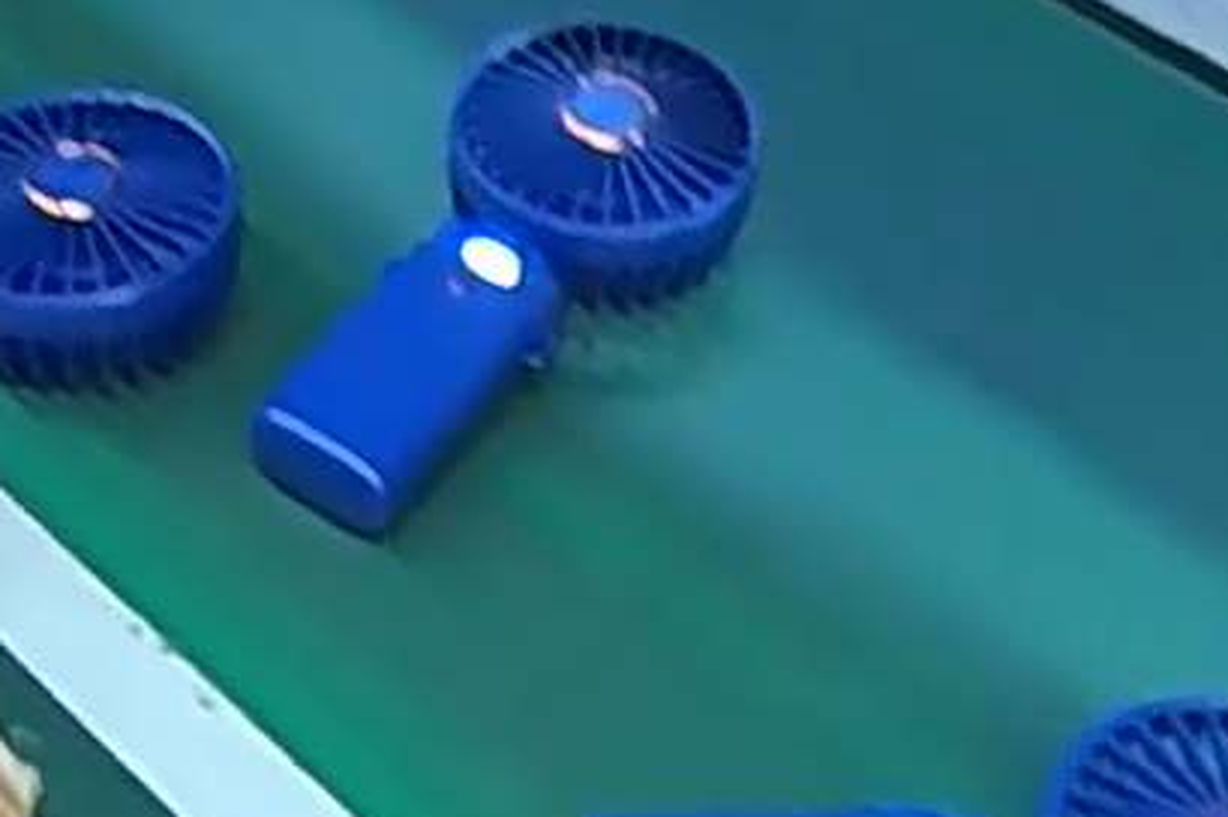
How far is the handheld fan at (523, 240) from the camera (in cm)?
62.0
